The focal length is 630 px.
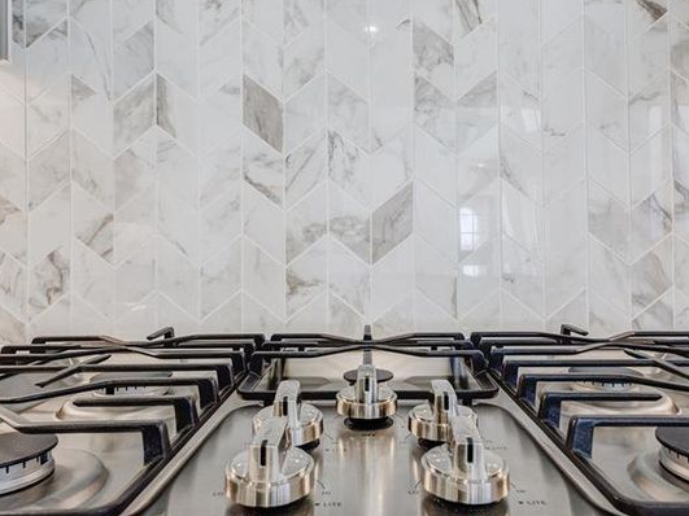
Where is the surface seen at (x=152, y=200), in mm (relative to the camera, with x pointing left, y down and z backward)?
(322, -99, -1068)

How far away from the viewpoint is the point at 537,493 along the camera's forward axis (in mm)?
487

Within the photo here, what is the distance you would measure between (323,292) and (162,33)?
20.3 inches

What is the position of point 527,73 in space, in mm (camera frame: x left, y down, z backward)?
(-311, -314, -1042)

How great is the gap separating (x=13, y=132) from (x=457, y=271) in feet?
2.57

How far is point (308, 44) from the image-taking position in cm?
105

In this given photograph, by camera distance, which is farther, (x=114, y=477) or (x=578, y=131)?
(x=578, y=131)

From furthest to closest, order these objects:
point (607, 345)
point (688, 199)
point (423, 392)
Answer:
point (688, 199)
point (607, 345)
point (423, 392)

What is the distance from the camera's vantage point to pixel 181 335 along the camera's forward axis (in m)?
1.08

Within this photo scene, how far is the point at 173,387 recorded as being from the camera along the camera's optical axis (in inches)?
29.7

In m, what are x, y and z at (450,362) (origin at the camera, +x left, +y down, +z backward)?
(-0.15, 0.15, -0.90)

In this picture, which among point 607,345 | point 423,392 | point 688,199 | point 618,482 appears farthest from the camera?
point 688,199

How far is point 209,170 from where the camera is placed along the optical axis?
1063 millimetres

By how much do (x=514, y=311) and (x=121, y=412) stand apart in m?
0.64

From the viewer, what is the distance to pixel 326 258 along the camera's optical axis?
3.48 feet

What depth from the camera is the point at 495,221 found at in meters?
1.05

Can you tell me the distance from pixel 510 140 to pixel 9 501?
0.86 meters

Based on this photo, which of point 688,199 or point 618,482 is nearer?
point 618,482

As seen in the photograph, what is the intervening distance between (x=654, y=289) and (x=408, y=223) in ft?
1.42

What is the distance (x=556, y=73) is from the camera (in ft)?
3.41

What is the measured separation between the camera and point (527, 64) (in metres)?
1.04

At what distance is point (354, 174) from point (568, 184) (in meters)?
0.36
